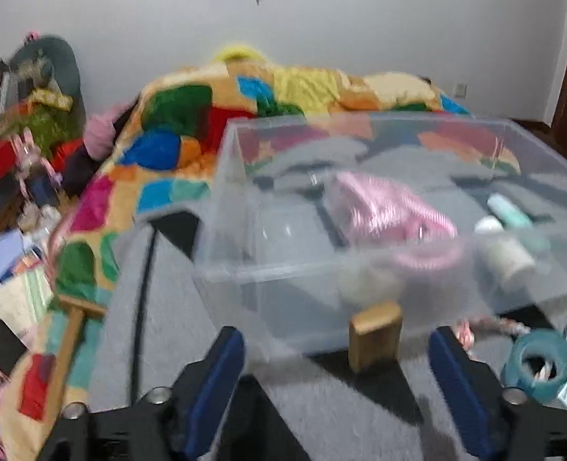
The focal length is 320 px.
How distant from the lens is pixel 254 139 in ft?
0.781

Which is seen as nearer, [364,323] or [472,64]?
[364,323]

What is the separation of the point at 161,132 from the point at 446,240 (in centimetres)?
61.3

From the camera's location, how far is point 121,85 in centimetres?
143.1

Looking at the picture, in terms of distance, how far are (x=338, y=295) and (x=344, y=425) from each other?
0.212ft

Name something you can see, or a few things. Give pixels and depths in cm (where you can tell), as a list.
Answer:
- wooden block (374,335): 13.1 cm
- mint bottle (509,212): 22.1 cm
- clear plastic box (253,246)
- white bottle (504,251): 12.1 cm
- multicoloured quilt (191,121): 61.3 cm
- pink rope (384,210)

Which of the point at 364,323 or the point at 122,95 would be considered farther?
the point at 122,95

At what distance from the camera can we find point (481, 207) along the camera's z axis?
0.248 metres

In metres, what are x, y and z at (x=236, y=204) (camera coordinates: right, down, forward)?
(-0.029, -0.016, 0.194)

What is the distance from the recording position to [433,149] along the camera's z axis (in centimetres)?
25.2

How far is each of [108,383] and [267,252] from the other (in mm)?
141

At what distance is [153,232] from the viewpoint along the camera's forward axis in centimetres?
26.3

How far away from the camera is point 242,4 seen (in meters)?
1.269

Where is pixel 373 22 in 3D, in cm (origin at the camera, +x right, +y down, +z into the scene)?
(41.9, -109.6, 137.3)

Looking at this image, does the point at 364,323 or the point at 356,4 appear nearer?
the point at 364,323

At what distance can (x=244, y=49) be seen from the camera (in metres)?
1.428

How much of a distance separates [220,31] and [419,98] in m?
1.132

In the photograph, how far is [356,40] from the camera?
1.444 m
